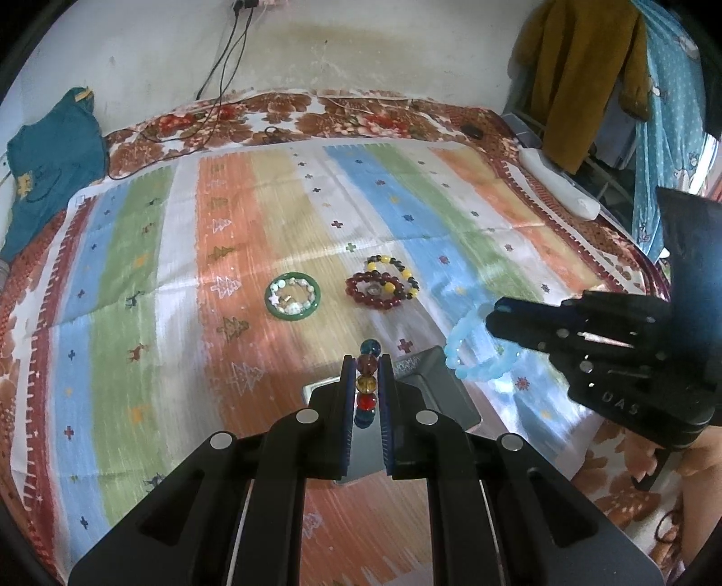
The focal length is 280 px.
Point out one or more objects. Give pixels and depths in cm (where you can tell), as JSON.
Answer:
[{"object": "striped cloth", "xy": [451, 216], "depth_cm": 54.2}, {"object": "pale blue bracelet", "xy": [474, 346]}, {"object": "green bangle", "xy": [293, 296]}, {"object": "yellow-and-black bracelet", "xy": [397, 273]}, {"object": "dark red bracelet", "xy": [375, 290]}]

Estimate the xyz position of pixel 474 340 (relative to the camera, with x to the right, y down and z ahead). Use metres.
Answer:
(0.150, 0.059, 0.358)

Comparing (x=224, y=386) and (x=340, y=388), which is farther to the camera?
(x=224, y=386)

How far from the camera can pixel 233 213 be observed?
42.8 cm

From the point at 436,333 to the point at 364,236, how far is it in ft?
0.642

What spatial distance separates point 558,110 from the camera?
708mm

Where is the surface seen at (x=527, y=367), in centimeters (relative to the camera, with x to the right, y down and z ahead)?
(23.8, 10.2, 34.9)

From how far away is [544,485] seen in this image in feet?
0.143

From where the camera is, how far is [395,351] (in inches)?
12.99

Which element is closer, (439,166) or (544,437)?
(544,437)

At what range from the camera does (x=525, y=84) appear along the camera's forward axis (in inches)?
34.21

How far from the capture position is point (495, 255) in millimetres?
493

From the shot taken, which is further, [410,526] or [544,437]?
[544,437]

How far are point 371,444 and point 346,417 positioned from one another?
0.646ft

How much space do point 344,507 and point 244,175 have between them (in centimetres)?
59.4

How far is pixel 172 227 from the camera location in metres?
0.380

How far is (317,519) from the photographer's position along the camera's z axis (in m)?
0.195

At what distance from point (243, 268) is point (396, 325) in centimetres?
22.7
